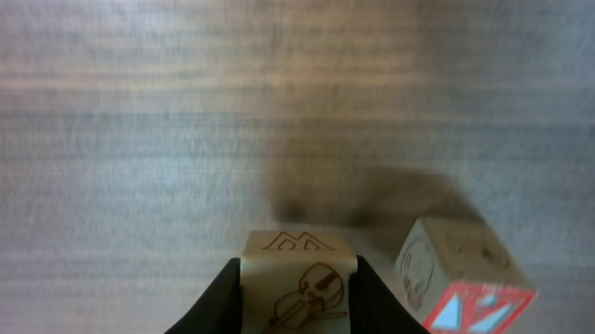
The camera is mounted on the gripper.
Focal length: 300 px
Of point <552, 211> and point <300, 80>, the camera is farther from point <552, 211>.
In camera coordinates, point <530, 114> has a depth of ninety-two millimetres.
Point <554, 253> sits one hundred twenty-three millimetres from the camera.
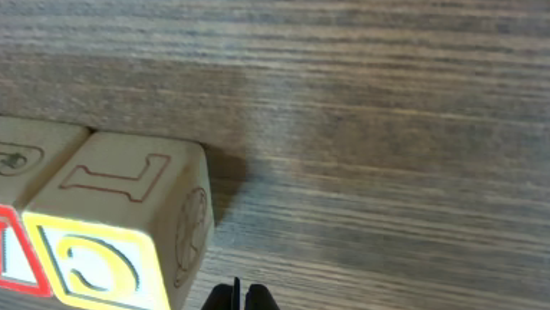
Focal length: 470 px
In camera coordinates, point <326, 131> has a depth of ninety-nine millimetres.
Point <401, 111> sits ninety-three millimetres from the camera.
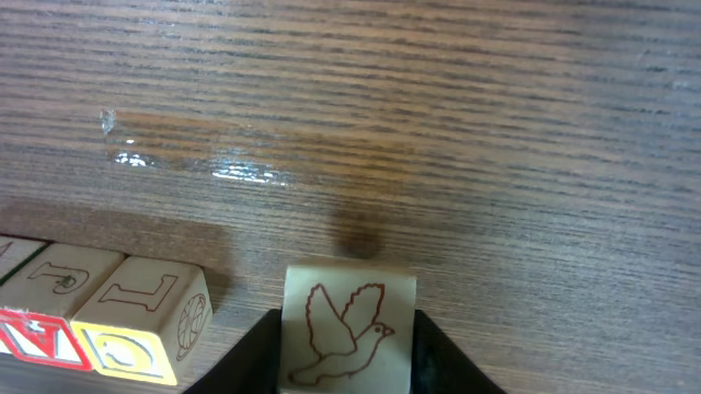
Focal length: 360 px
In camera coordinates, point <115, 111> has a depth of one hundred millimetres.
Point <473, 46> sits eighty-one millimetres from the camera.
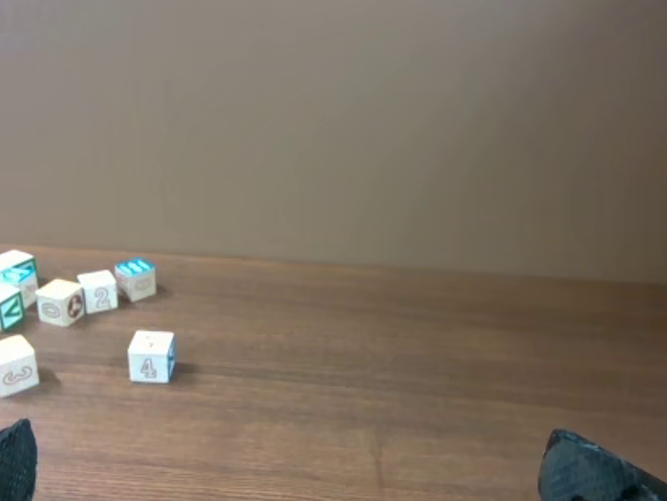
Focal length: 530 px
In camera coordinates, point <25, 487> has a depth of eighty-seven millimetres.
Point <94, 138> sits five hundred sixty-seven millimetres from the camera.
